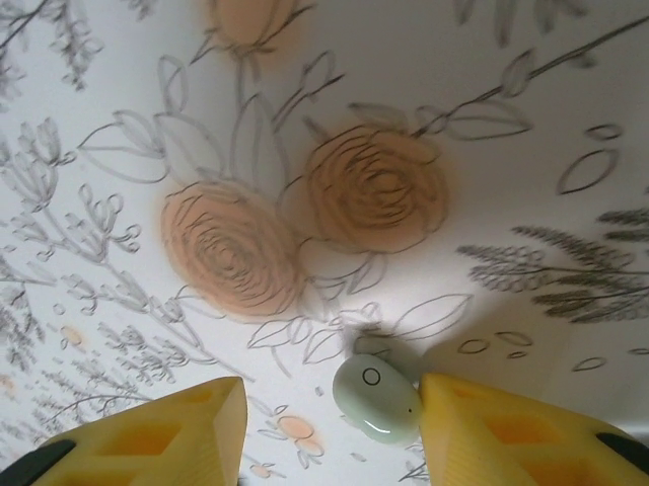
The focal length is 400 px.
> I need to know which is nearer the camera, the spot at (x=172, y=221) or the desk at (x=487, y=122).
The desk at (x=487, y=122).
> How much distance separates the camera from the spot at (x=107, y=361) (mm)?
~151 millimetres.
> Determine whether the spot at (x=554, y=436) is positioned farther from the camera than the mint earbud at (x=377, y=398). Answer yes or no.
No.
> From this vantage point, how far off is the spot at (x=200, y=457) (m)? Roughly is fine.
~0.06 metres.
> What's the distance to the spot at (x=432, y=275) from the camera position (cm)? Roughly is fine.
~8 centimetres.
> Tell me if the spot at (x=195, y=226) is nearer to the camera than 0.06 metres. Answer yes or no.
No.
